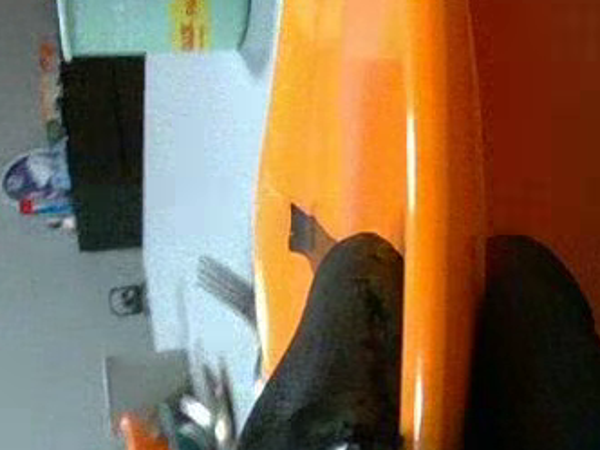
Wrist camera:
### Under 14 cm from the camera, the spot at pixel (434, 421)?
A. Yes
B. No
A. Yes

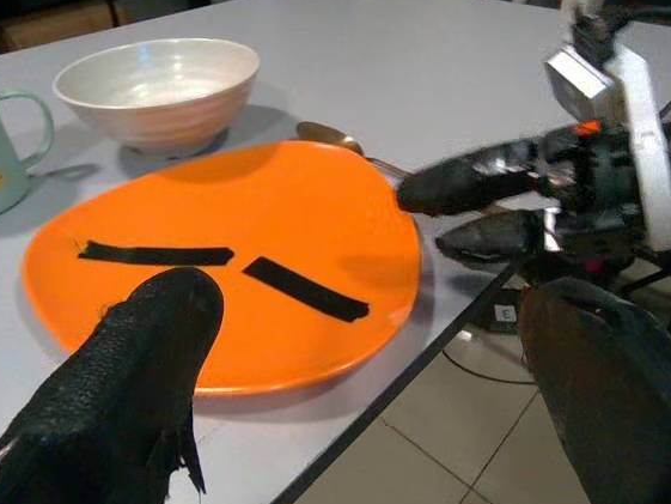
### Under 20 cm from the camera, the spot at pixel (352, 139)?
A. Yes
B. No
B. No

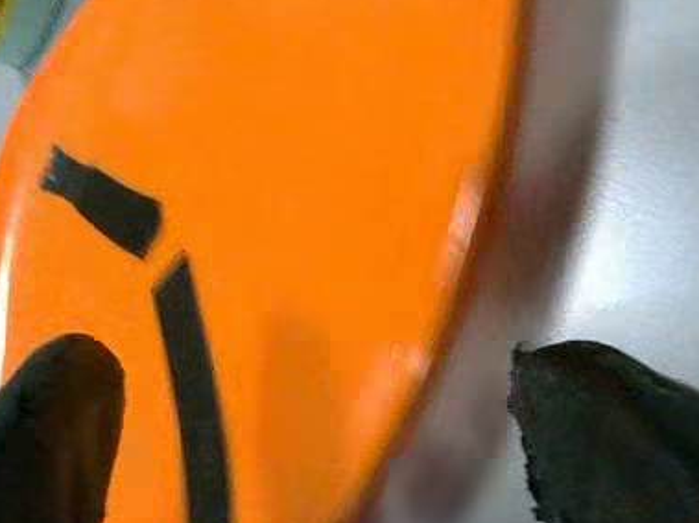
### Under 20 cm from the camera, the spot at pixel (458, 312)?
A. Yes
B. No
A. Yes

